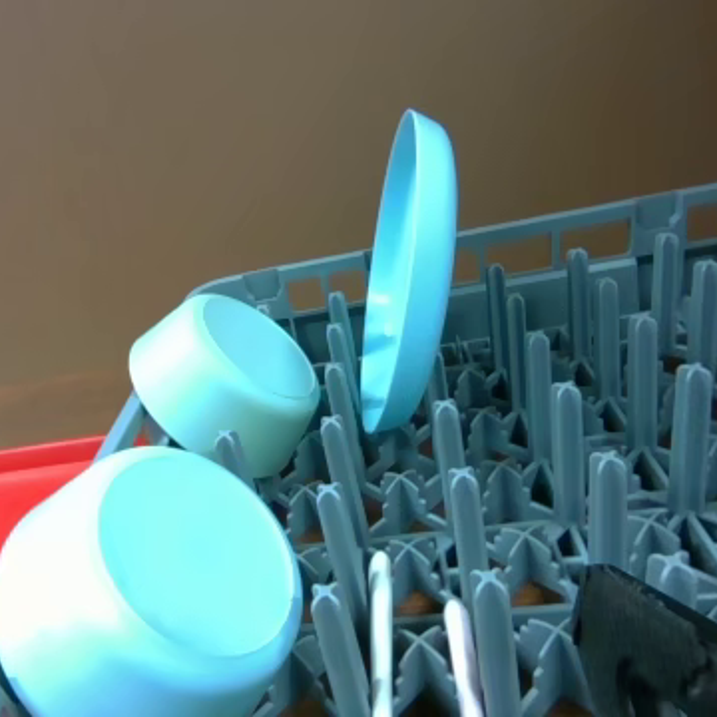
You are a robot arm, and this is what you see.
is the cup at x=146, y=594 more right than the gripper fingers no
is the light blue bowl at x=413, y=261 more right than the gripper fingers yes
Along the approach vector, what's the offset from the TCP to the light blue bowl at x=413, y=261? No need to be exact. 21 cm
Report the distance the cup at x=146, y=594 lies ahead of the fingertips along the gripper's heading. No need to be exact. 8 cm
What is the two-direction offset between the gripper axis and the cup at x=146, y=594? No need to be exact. left 4 cm and down 8 cm
